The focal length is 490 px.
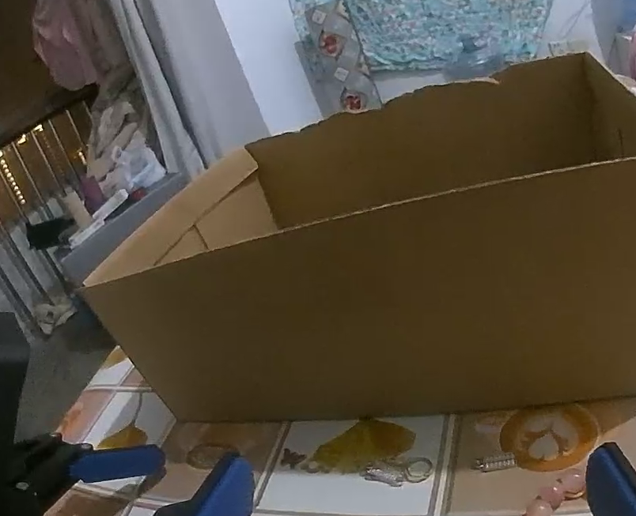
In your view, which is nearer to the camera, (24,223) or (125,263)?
(125,263)

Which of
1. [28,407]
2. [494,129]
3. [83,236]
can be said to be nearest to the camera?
[494,129]

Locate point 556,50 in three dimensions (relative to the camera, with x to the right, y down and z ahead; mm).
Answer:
(1004, -978, 1856)

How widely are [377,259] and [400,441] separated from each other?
9.8cm

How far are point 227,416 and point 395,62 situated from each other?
2208 mm

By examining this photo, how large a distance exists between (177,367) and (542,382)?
19.6 centimetres

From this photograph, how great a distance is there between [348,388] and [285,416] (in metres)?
0.055

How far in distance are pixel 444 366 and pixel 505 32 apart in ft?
7.086

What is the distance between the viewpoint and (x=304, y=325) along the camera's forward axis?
0.694 ft

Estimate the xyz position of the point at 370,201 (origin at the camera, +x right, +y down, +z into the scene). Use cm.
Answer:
(4.4, -4.8, 41.3)

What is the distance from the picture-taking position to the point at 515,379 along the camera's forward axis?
0.191 m

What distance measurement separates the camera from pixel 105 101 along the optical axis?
2193mm

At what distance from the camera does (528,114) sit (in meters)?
0.324

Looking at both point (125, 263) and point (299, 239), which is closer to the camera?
point (299, 239)

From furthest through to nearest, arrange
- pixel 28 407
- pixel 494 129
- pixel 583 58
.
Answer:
pixel 28 407
pixel 494 129
pixel 583 58

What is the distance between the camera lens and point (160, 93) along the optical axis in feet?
6.276

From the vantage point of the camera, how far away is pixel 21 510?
0.157 m

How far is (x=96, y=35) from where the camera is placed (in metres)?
2.258

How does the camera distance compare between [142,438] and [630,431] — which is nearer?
[630,431]

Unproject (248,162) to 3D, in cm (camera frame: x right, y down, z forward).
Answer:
(-6.3, -8.5, 42.7)

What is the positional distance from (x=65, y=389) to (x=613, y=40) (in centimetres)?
268.9

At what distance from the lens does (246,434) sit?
10.73 inches

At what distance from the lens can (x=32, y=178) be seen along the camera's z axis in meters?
2.449
